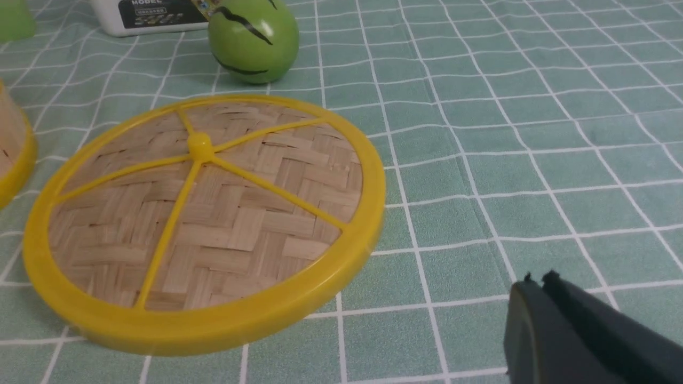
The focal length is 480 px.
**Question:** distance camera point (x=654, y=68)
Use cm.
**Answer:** 41.8 centimeters.

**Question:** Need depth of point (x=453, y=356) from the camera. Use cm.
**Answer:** 23.6 centimeters.

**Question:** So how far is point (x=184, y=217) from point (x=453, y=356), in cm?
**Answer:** 16.1 centimeters.

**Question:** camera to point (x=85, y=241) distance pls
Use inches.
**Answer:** 10.7 inches.

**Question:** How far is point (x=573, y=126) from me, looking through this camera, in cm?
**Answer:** 36.4 centimeters.

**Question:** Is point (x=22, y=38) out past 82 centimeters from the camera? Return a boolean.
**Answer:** False

